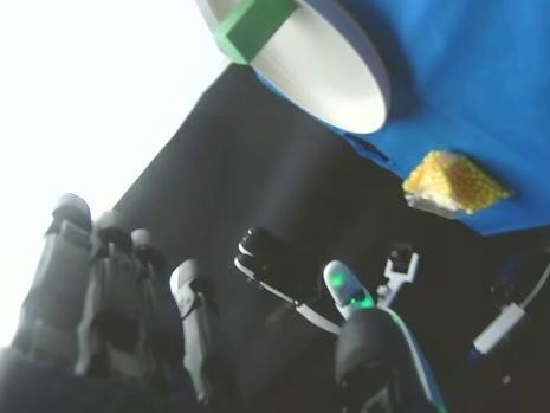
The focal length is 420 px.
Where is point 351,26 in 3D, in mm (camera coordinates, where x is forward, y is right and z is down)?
(252, 46, -109)

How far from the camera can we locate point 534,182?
0.945 ft

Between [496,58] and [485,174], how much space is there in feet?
0.446

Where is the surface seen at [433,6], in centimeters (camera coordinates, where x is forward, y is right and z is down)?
(20.7, 7.9, -10.0)

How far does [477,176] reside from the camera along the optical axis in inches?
12.57

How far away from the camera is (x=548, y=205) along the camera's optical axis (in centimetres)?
30.0

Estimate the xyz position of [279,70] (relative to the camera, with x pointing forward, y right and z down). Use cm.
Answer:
(41.8, 0.5, -13.5)

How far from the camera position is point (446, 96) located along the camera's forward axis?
0.273 m

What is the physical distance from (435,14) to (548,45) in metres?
0.056

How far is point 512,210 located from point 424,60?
17.5 centimetres

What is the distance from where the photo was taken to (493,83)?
226 mm

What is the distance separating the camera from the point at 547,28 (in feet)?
0.560

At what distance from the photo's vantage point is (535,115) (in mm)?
225

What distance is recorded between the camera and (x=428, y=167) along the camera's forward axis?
344 mm

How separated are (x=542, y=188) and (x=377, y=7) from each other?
17.1 centimetres

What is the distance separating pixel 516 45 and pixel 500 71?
0.025 m

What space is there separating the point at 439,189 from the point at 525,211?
76 mm

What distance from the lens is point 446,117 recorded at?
0.297 meters
